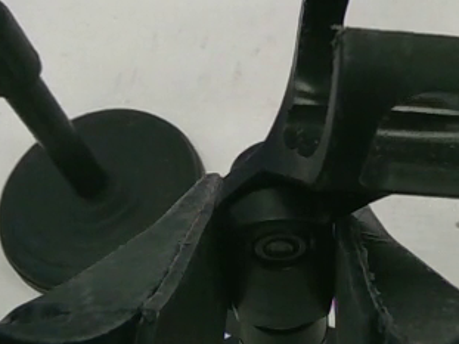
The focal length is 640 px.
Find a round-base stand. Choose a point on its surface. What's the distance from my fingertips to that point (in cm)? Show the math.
Where the fingertips would meet: at (282, 192), depth ≈ 14.9 cm
Round-base stand: at (62, 229), depth ≈ 32.1 cm
Forward = object depth − fingertip depth = 32.1 − 14.9 = 17.2 cm
Right of the fingertips ≈ -11.7 cm
Down from the fingertips ≈ 3.8 cm
Total distance = √(forward² + right² + down²) = √(17.2² + (-11.7)² + 3.8²) = 21.1 cm
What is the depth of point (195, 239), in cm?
9.6
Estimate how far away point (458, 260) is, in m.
0.308
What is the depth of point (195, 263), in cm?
9.2
